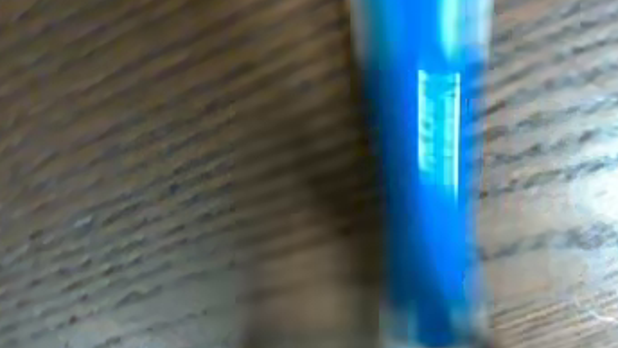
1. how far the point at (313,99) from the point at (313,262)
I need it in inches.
About 1.0 in.
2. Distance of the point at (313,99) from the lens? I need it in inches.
About 2.9 in.
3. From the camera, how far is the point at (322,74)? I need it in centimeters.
About 7.3 cm.
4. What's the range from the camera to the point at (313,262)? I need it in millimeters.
About 85 mm.
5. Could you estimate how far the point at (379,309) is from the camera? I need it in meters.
About 0.088 m.
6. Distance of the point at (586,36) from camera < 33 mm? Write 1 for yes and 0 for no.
0
